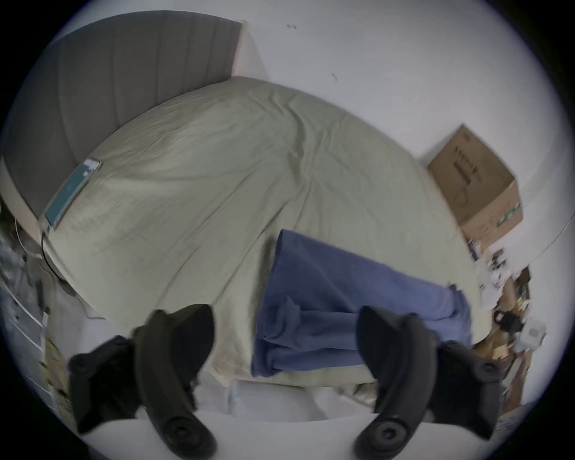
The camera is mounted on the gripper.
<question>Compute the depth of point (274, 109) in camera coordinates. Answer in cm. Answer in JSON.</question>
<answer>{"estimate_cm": 47.4}</answer>
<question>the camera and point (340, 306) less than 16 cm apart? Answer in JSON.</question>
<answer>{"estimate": false}</answer>
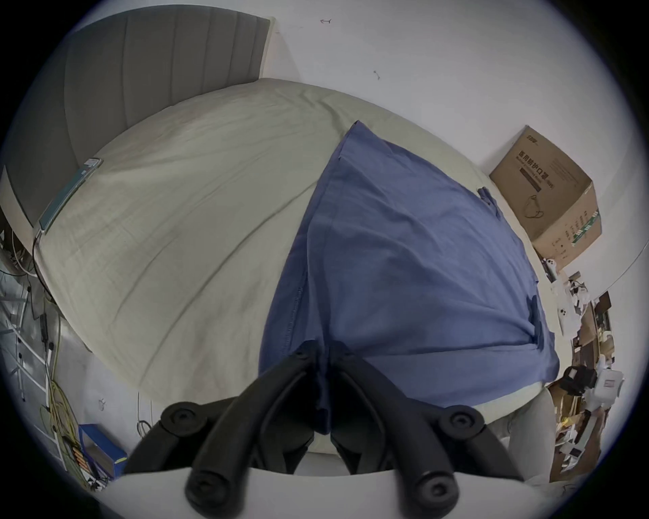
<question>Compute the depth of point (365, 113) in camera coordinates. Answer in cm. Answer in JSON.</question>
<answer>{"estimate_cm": 53.0}</answer>
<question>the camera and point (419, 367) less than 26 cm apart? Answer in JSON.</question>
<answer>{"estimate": true}</answer>
